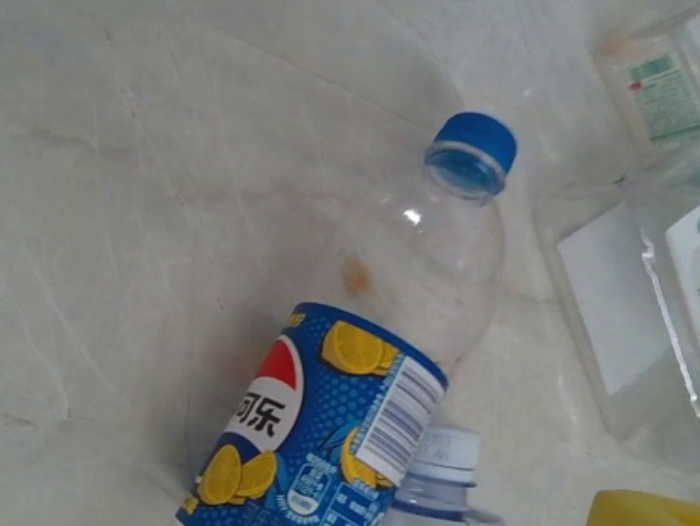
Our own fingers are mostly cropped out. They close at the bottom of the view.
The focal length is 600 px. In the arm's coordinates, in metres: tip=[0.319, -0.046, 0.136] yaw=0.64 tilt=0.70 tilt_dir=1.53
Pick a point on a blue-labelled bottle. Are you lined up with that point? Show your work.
Blue-labelled bottle: at (353, 436)
Spot straight below the gripper: (114, 427)
Error right in the picture ≈ 0.053 m
Error up in the picture ≈ 0.001 m
Picture right, in the arm's axes = (cos(yaw), sin(yaw)) = (cos(0.64), sin(0.64)) = (0.802, 0.597)
Picture up, in the arm's axes = (-sin(yaw), cos(yaw)) = (-0.597, 0.802)
Move = error right × picture right + error up × picture up = 0.053 × (0.802, 0.597) + 0.001 × (-0.597, 0.802) = (0.042, 0.032) m
Target = tip + move = (0.319, -0.046) + (0.042, 0.032) = (0.361, -0.014) m
Distance to move = √(0.042² + 0.032²) = 0.053 m
Lined up (within 0.02 m)? 0.053 ≥ 0.02, so no
